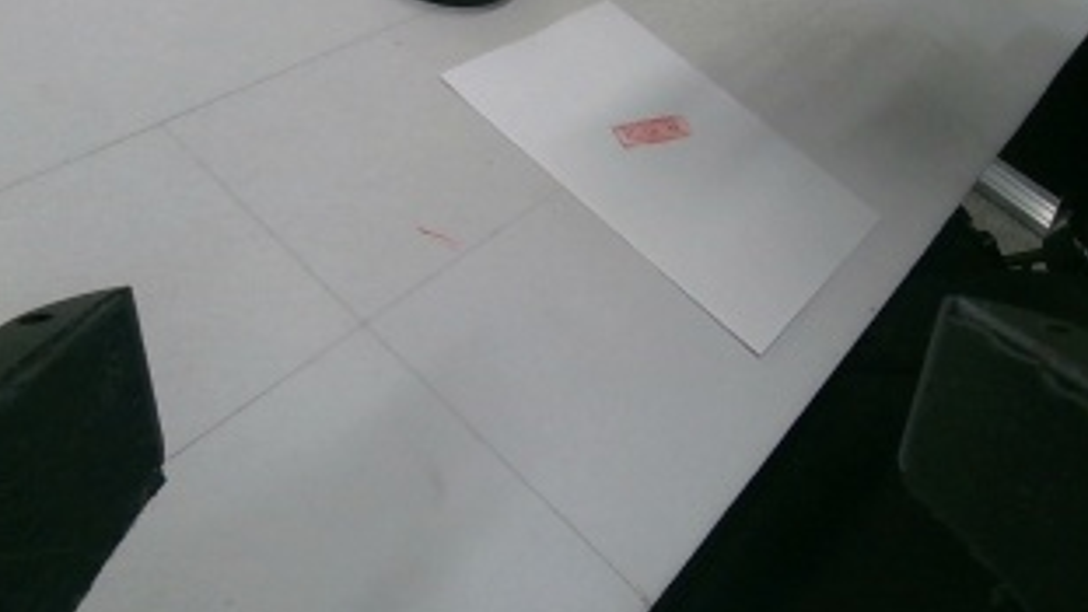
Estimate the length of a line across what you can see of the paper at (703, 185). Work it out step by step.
Physical size ≈ 14.5 cm
Edges: (534, 38), (818, 286)
Size in the image = √((818 - 534)² + (286 - 38)²) = 377 px
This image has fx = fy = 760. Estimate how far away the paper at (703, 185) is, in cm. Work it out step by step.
Depth = focal length × physical size / size in the image = 760 × 14.5 / 377 = 29.2 cm
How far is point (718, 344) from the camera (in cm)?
24.5
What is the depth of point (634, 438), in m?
0.219
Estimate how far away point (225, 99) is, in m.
0.243
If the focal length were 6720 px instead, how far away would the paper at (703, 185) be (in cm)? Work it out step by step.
Depth = focal length × physical size / size in the image = 6720 × 14.5 / 377 = 258.5 cm
